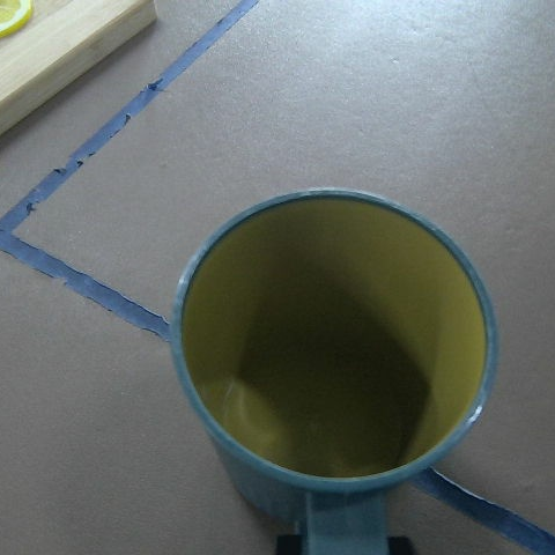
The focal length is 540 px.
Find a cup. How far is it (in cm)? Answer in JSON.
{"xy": [333, 330], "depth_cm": 21.1}
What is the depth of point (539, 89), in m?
0.34
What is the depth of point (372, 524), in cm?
12.5
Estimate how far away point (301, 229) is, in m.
0.17
